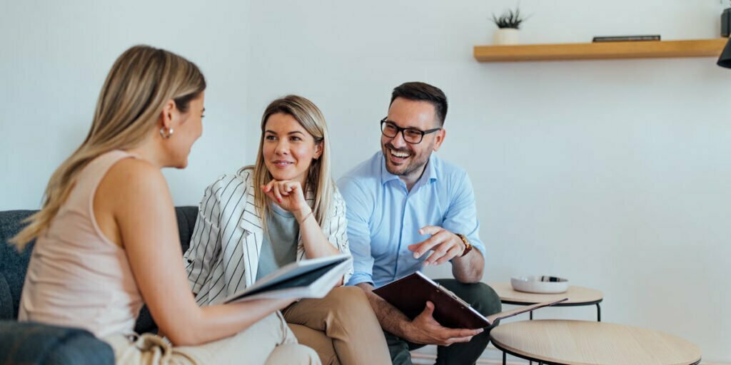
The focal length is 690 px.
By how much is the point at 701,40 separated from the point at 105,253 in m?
2.65

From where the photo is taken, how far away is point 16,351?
1.01 m

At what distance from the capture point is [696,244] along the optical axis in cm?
311

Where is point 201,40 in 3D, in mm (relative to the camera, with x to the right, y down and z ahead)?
(-707, -612, 2996)

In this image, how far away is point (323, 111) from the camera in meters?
3.46

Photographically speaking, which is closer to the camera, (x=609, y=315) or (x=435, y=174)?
(x=435, y=174)

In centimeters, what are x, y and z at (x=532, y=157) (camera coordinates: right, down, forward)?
(78, -12, 326)

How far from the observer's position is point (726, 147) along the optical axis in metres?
3.07

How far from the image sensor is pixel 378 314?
215cm

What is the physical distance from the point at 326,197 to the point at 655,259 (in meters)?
1.77

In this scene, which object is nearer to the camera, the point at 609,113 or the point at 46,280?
the point at 46,280

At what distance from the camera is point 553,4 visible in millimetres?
3219

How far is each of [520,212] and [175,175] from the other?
158 centimetres

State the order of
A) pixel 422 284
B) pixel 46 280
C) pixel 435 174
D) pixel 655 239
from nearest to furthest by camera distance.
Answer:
pixel 46 280 < pixel 422 284 < pixel 435 174 < pixel 655 239

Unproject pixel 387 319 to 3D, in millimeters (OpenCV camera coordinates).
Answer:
(69, 420, 2123)

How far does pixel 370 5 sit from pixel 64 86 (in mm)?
1728

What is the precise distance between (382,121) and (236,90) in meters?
1.05

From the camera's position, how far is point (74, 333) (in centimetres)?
105

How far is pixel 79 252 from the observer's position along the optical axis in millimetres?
1195

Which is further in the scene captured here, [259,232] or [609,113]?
[609,113]

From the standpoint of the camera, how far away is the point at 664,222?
314 centimetres

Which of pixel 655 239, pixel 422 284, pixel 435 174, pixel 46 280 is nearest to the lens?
pixel 46 280

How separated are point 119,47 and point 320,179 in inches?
33.0
